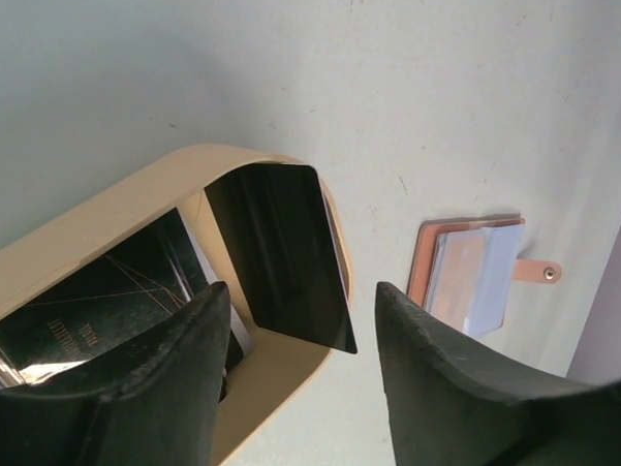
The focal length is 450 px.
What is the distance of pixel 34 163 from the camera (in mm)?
135

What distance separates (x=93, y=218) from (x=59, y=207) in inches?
0.87

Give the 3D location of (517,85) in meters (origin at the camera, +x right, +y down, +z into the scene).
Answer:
(0.152, -0.109, 0.328)

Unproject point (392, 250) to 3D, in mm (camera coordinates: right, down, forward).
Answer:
(51, 11, 277)

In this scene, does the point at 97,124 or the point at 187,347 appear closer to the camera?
the point at 187,347

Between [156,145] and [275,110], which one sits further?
[275,110]

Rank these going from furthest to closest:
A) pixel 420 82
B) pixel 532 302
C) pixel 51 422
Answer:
pixel 532 302
pixel 420 82
pixel 51 422

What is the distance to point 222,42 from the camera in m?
0.165

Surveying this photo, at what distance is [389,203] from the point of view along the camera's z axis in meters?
0.261

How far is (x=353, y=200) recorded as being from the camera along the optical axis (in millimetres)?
240

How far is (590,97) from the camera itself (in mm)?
436

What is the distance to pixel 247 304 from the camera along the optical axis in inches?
7.61

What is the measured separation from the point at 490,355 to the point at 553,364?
0.655m

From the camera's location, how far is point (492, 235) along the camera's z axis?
13.63 inches

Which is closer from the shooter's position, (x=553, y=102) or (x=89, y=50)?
(x=89, y=50)

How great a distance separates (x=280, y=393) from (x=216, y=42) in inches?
5.42

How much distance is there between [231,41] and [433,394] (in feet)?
0.470

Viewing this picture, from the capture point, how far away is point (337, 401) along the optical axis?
0.282 meters

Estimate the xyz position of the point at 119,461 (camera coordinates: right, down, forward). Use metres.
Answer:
(-0.027, 0.032, 0.061)

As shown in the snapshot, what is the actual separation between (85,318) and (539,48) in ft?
1.159

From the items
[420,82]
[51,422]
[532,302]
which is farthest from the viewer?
[532,302]

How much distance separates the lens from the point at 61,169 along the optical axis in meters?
0.140

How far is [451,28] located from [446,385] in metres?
0.240
